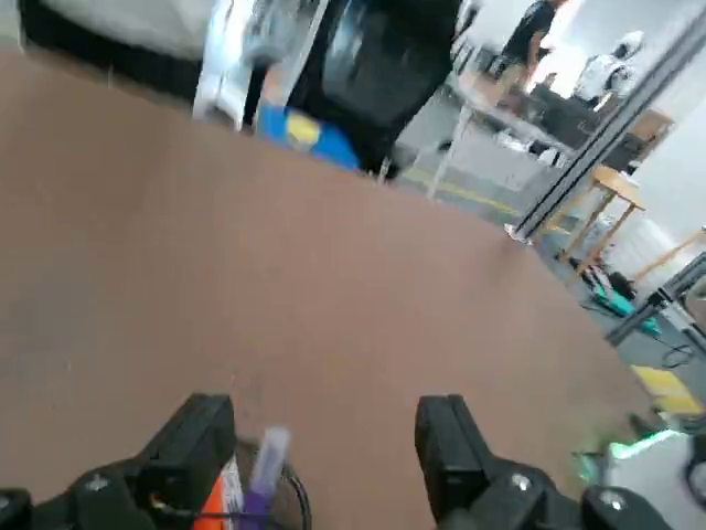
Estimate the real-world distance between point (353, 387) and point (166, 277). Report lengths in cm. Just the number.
23.3
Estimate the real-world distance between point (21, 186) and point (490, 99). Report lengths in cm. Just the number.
251.3
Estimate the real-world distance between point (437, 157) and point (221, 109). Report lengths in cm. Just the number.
177.7
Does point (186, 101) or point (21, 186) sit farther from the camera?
point (186, 101)
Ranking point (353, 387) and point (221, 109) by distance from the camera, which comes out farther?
point (221, 109)
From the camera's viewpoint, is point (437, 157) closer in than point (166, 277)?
No.
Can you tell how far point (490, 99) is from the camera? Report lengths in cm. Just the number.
249.8
